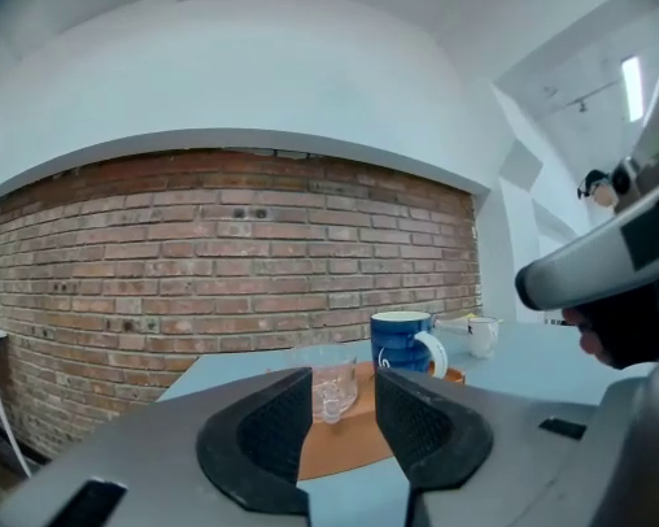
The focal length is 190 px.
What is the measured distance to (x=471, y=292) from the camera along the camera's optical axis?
0.838 m

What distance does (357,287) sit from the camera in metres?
0.675

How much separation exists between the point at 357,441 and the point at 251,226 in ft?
2.006

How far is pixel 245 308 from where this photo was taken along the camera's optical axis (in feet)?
1.873

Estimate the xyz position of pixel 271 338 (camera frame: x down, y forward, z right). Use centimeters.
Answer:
(23.3, 57.8, -18.3)

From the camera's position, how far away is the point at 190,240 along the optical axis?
549 millimetres

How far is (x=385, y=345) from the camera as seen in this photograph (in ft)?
0.642

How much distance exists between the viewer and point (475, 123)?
2.780 ft

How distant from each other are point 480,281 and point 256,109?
122.6 cm

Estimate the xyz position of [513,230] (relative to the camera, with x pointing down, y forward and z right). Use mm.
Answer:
(-174, 724, 879)

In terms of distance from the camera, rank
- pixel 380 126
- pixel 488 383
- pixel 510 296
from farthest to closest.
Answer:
pixel 510 296 → pixel 380 126 → pixel 488 383

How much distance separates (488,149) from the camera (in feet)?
2.562

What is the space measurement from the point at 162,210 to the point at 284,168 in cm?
43.9

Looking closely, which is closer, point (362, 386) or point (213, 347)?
point (362, 386)

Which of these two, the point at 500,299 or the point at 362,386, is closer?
the point at 362,386

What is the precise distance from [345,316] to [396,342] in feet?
1.547

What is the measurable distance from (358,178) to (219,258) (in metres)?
0.577

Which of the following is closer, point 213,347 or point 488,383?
point 488,383

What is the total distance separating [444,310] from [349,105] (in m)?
0.914

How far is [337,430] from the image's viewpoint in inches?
5.92

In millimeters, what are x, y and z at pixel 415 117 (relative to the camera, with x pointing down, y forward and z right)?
(-636, 696, 361)

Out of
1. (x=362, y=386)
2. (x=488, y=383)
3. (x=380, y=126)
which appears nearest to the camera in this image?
(x=362, y=386)

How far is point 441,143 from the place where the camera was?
0.718 meters
